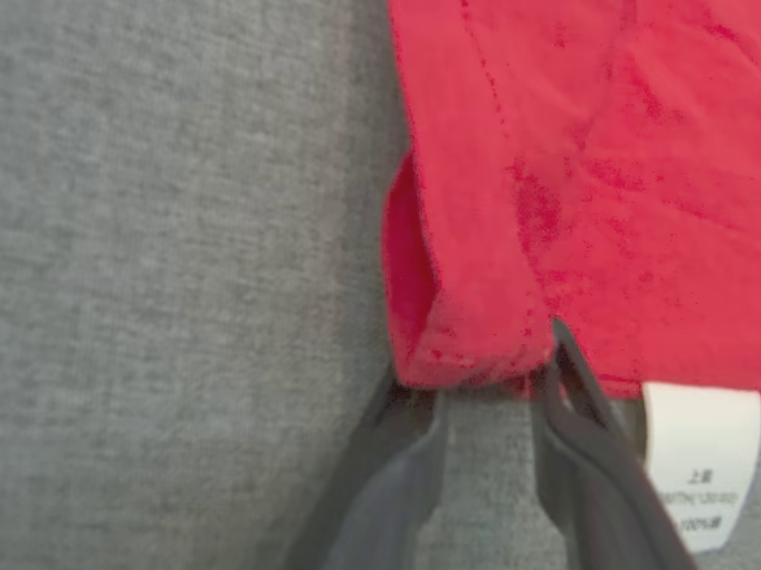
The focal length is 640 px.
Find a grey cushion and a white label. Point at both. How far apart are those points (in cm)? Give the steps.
Grey cushion: at (21, 125), depth ≈ 7.2 cm
White label: at (703, 417), depth ≈ 11.4 cm
Offset in the image plane ≈ 10.3 cm
Depth offset = 11.4 - 7.2 = 4.2 cm
Distance = √(offset in the image plane² + depth offset²) = √(10.3² + 4.2²) = 11.1 cm
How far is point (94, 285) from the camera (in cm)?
7.3
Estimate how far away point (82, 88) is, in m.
0.076
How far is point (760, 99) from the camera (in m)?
0.138
